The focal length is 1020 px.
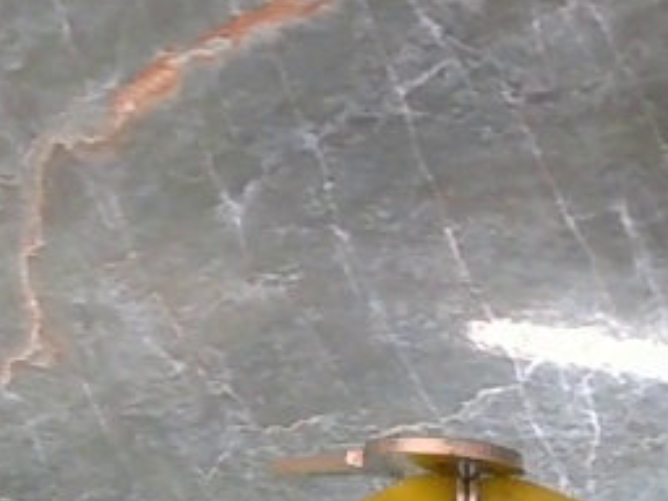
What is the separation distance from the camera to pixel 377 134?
14.7 centimetres

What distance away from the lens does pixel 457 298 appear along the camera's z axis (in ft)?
0.483

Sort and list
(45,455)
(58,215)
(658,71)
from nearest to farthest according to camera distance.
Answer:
1. (658,71)
2. (58,215)
3. (45,455)

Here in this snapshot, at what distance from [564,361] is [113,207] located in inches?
3.48

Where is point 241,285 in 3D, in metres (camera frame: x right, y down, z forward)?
(-0.015, 0.005, 0.174)

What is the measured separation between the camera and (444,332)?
150 millimetres

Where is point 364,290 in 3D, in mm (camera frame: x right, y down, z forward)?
(5, 6, 158)

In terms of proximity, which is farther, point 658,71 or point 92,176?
point 92,176

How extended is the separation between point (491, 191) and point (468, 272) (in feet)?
0.042

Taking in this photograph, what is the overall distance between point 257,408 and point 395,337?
35mm

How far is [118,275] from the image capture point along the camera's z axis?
193 mm

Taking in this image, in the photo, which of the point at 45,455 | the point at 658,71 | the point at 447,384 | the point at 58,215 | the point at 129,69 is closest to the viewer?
the point at 658,71

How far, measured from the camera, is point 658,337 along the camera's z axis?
129mm

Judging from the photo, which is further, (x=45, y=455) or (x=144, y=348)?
(x=45, y=455)

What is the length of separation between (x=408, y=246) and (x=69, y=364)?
0.088 m

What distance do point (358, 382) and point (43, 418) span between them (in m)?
0.085

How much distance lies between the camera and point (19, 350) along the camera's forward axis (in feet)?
0.717

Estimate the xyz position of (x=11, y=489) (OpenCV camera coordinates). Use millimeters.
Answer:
(-67, 50, 234)

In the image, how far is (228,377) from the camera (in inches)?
7.17

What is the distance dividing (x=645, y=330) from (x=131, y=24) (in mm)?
97

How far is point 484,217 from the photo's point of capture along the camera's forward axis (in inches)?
5.52

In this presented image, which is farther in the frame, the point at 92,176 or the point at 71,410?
the point at 71,410

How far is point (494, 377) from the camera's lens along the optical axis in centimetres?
14.7
